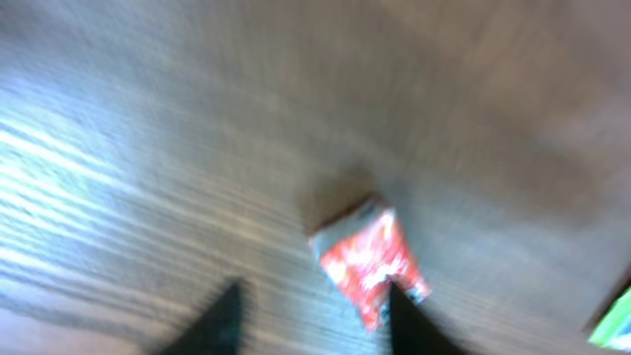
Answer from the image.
(1) tool tip to the pale green packet, in tool frame
1. 29 centimetres left, 20 centimetres down and 14 centimetres forward
2. 29 centimetres right, 20 centimetres up and 14 centimetres forward
3. 29 centimetres right, 20 centimetres down and 14 centimetres forward
4. 29 centimetres left, 20 centimetres up and 14 centimetres forward
Solution: 3
